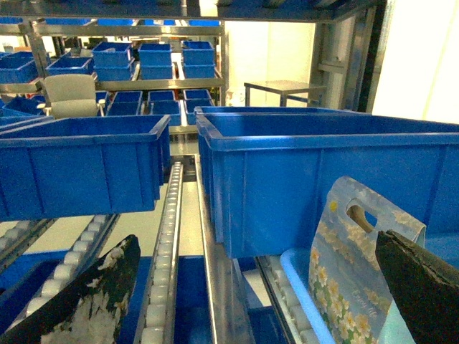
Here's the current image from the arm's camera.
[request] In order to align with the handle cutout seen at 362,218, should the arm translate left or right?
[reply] Right, no doubt.
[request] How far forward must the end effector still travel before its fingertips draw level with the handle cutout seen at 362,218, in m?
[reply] Close to 0.140 metres.
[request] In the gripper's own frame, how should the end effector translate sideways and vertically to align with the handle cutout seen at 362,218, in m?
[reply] It's 0.111 metres right and 0.103 metres down in the gripper's frame.
